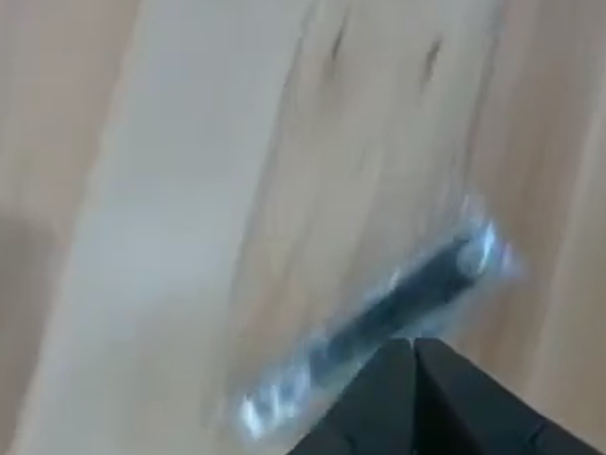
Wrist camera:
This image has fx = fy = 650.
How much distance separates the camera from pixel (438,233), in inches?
6.9 inches

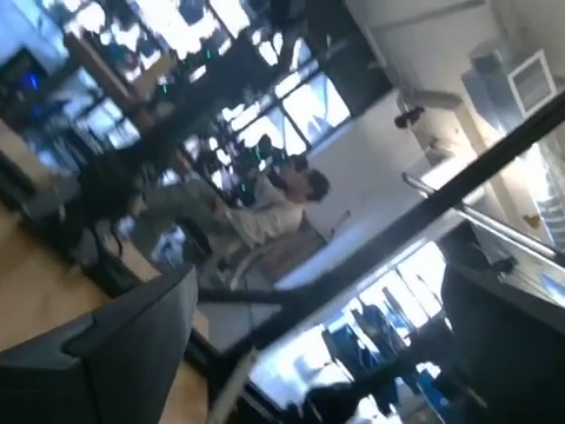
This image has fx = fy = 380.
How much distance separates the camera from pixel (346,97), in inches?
167.3 inches

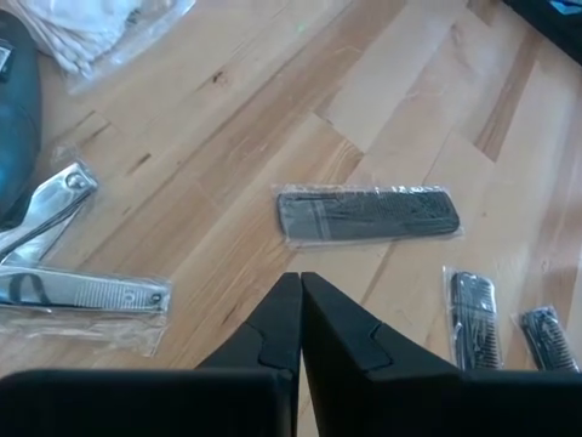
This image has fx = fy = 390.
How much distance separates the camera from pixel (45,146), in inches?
7.2 inches

